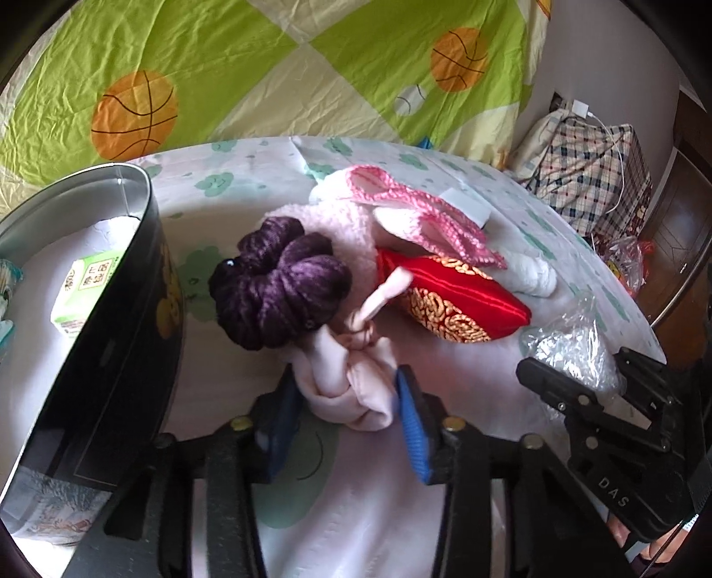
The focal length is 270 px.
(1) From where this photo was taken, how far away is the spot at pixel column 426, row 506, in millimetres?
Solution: about 92 mm
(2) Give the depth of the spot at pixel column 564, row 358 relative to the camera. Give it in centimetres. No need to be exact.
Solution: about 12 cm
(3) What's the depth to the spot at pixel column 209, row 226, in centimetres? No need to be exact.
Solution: about 20 cm
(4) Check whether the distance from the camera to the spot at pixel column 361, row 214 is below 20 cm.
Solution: yes
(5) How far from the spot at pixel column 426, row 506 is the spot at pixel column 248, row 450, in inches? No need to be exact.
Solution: about 3 in
